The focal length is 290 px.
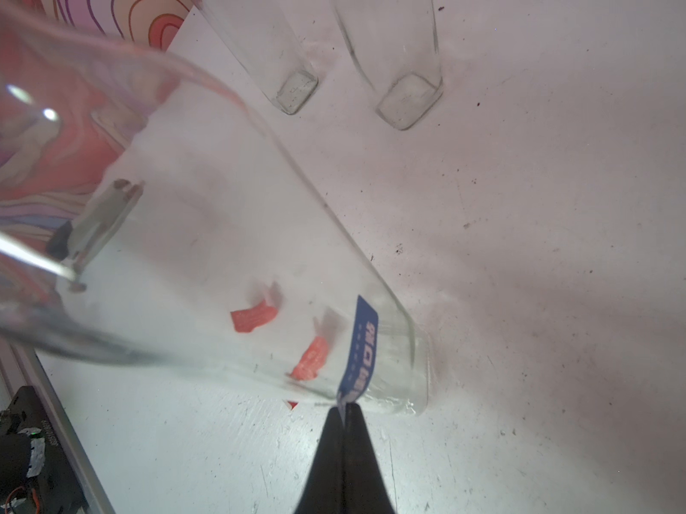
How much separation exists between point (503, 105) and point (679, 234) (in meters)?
0.142

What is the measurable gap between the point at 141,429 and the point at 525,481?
33.4cm

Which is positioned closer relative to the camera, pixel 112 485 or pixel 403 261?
pixel 403 261

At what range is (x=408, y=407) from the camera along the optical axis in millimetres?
198

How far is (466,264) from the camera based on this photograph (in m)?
0.210

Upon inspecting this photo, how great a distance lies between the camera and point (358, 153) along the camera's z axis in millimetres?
283

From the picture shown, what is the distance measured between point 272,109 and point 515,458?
1.282 ft

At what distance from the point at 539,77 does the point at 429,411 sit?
0.257 metres

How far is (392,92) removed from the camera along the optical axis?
282mm

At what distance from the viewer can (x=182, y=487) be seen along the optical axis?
9.96 inches

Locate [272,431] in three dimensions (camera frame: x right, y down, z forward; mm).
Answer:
(-57, 132, 234)

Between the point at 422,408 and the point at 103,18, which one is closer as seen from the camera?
the point at 422,408

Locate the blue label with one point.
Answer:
(362,351)

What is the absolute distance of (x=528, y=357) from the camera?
0.179 metres

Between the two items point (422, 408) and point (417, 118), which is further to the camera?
point (417, 118)

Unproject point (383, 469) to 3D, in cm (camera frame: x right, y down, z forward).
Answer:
(2.7, 13.3, 19.3)

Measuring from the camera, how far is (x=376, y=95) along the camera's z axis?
29.2 centimetres

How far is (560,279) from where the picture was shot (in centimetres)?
18.4
